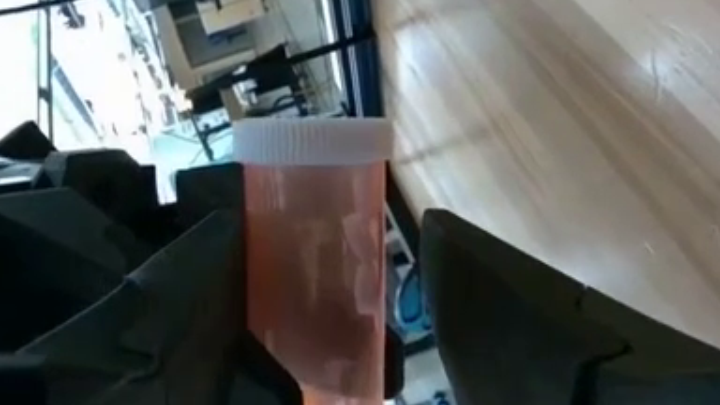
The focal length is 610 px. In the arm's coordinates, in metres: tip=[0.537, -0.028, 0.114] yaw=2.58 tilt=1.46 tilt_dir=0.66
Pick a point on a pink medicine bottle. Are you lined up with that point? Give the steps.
Pink medicine bottle: pixel (314, 280)
Where the gripper would land if lowered straight down: right of the picture
Gap right in the picture ≈ 0.003 m
Gap up in the picture ≈ 0.010 m
Picture right, in the arm's axes = (cos(yaw), sin(yaw)) = (cos(2.58), sin(2.58)) = (-0.846, 0.533)
Picture up, in the arm's axes = (-sin(yaw), cos(yaw)) = (-0.533, -0.846)
Move = gap right · picture right + gap up · picture up = 0.003 · (-0.846, 0.533) + 0.010 · (-0.533, -0.846) = (-0.008, -0.007) m
New position = tip + move = (0.537, -0.028) + (-0.008, -0.007) = (0.529, -0.035) m
Length of the move = √((-0.008)² + (-0.007)²) = 0.011 m
Lined up (within 0.02 m)? 0.011 < 0.02, so yes
